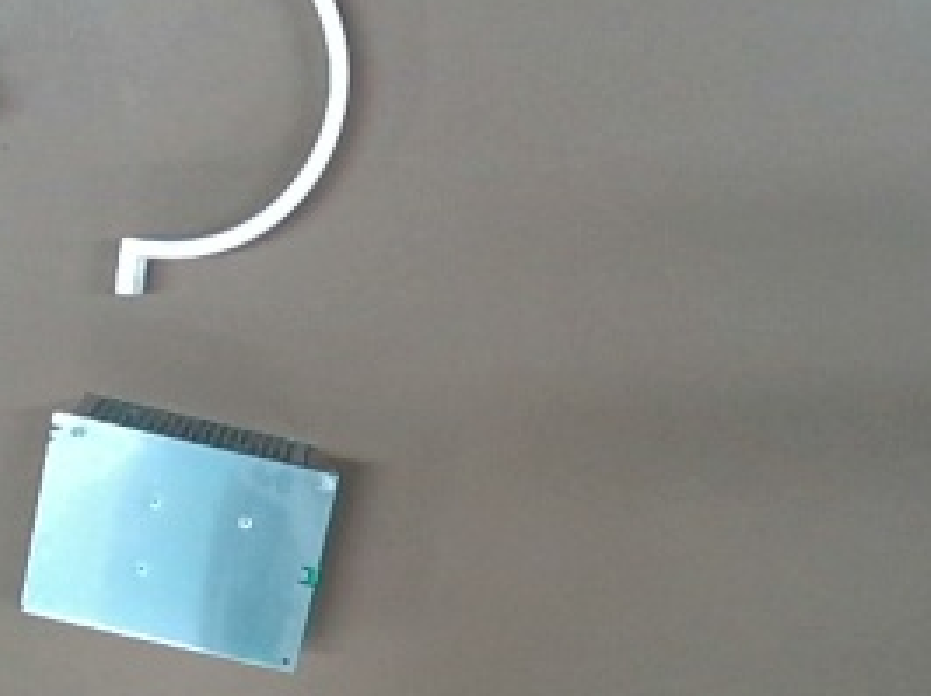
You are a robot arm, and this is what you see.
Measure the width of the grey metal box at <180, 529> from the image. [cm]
13.0 centimeters

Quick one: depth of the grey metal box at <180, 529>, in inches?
24.1 inches

